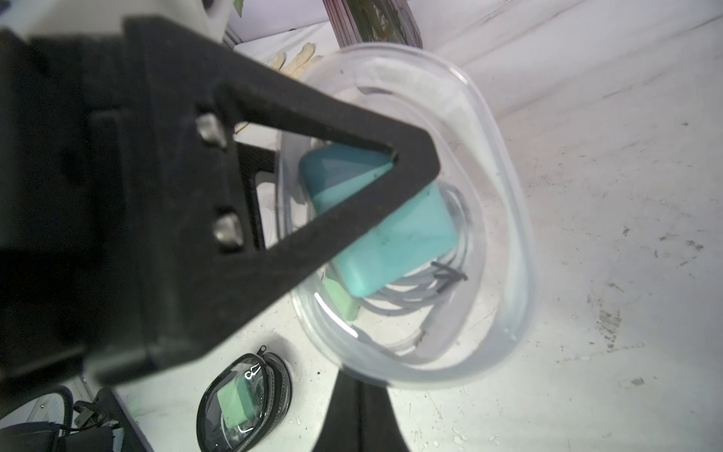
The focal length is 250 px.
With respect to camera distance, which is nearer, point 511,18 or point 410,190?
point 410,190

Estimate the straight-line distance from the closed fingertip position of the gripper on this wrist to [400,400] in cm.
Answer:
17.5

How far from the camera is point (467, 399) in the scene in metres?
0.210

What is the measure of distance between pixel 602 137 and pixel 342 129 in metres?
0.282

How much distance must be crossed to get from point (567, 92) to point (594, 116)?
3.6 cm

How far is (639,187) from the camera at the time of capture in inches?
8.14

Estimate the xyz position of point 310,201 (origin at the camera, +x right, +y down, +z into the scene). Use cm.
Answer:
(-1.5, -0.6, 8.0)

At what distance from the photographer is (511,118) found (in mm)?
272

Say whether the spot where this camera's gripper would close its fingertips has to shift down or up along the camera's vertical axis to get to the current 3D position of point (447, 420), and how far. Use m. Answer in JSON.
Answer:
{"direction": "down", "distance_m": 0.105}

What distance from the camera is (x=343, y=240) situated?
0.201 ft

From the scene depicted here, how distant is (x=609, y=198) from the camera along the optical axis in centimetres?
21.3

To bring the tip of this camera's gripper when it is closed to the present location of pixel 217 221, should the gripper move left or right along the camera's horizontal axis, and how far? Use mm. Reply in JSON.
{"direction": "left", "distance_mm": 28}

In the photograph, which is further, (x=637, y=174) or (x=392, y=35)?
(x=392, y=35)

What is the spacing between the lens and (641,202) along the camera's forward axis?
20.3 centimetres

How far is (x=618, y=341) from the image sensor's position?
0.603 feet

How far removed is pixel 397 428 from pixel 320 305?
3.7cm

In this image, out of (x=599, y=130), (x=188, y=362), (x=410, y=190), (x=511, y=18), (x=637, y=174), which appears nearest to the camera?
(x=188, y=362)

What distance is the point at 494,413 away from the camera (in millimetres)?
201

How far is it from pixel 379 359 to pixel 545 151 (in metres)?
0.262

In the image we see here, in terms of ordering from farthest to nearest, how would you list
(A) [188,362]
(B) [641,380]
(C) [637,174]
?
(C) [637,174] → (B) [641,380] → (A) [188,362]

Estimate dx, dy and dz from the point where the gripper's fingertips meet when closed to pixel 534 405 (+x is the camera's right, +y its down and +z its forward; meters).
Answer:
(0.134, 0.080, 0.097)

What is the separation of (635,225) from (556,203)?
0.172 ft

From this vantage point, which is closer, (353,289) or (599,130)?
(353,289)

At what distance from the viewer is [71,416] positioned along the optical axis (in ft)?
1.288

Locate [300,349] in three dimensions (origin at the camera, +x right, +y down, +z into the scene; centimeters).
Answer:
(-6.5, 13.8, 29.2)

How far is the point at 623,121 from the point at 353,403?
315 millimetres

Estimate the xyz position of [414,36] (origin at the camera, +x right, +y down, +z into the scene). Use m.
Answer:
(0.072, -0.214, 0.317)
